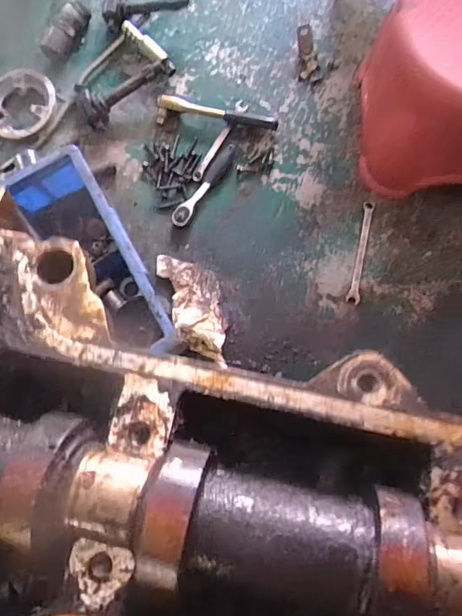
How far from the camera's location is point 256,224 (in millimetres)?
668

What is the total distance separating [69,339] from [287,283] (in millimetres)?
527

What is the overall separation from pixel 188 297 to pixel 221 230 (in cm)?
11.6

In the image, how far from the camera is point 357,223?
644 mm

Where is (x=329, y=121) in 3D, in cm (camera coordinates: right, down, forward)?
(14.9, -28.2, 67.0)

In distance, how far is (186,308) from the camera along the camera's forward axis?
65.4 centimetres

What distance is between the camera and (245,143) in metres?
0.686

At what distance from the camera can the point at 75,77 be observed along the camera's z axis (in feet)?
2.391

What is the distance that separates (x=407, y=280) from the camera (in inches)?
24.73

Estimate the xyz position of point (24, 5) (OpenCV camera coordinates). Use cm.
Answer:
(-35.4, -52.0, 77.1)

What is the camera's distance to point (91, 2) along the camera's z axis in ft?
2.439

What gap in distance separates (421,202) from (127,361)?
59.0 cm

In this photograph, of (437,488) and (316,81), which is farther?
(316,81)

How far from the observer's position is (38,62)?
74.8 centimetres

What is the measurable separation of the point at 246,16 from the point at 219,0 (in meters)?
0.056

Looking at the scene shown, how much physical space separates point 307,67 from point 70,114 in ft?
1.245

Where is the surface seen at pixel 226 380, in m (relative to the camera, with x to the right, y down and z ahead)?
(-0.001, 0.021, 0.131)

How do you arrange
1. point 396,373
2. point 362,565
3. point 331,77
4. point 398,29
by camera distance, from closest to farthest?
point 362,565
point 396,373
point 398,29
point 331,77

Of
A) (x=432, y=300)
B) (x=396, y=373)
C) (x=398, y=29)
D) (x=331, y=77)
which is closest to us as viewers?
(x=396, y=373)

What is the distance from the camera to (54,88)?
0.715 metres

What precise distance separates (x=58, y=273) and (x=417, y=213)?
23.09 inches

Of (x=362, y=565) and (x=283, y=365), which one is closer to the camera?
(x=362, y=565)
